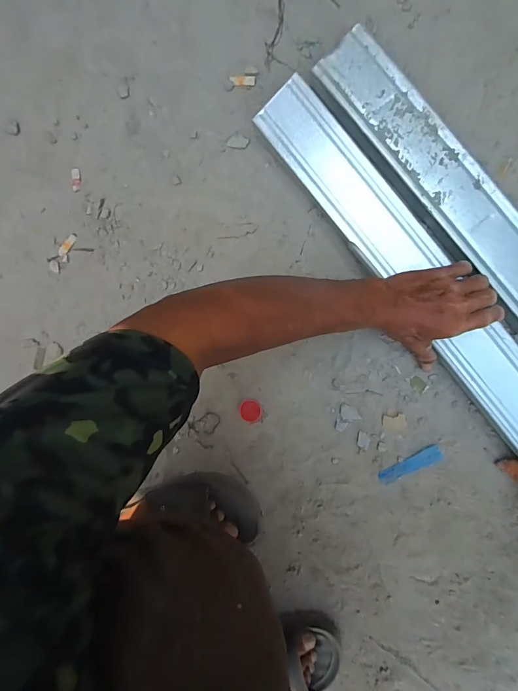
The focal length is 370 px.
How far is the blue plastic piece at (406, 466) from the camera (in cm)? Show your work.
Edge pixels: (379, 479), (440, 450)
Physical size ≈ 9.2 cm
Apparent size = √((440 - 379)² + (479 - 450)²) = 68 px
Depth = focal length · physical size / apparent size = 370 · 9.2 / 68 = 50.1 cm
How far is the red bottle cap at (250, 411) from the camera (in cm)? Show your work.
Edge pixels: (250, 399), (250, 423)
Physical size ≈ 3.4 cm
Apparent size = 423 - 399 = 24 px
Depth = focal length · physical size / apparent size = 370 · 3.4 / 24 = 52.4 cm
